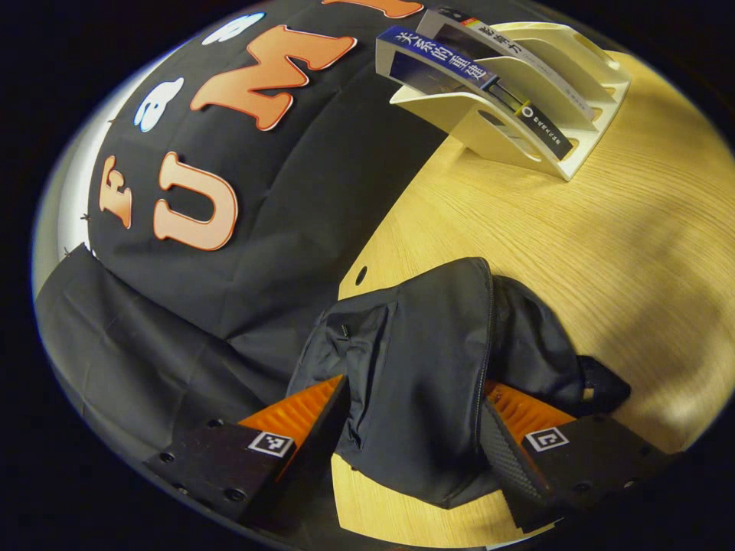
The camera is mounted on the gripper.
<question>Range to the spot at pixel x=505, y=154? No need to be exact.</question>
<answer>about 238 mm</answer>
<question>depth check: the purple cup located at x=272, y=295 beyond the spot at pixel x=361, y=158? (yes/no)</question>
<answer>not found</answer>
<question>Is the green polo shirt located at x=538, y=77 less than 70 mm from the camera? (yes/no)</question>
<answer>no green polo shirt in view</answer>
